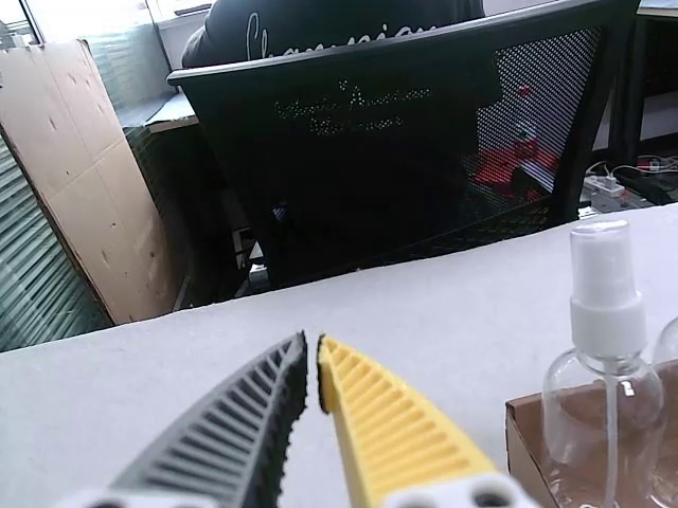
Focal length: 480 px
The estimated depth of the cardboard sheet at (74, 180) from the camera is 88.3 centimetres.
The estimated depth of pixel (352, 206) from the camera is 59.9 centimetres.
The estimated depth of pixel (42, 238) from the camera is 80.6 centimetres.
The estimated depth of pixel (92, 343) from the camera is 41.5 centimetres.
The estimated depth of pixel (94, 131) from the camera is 99.1 centimetres.
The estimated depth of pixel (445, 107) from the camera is 51.5 centimetres.
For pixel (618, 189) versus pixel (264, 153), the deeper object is pixel (618, 189).
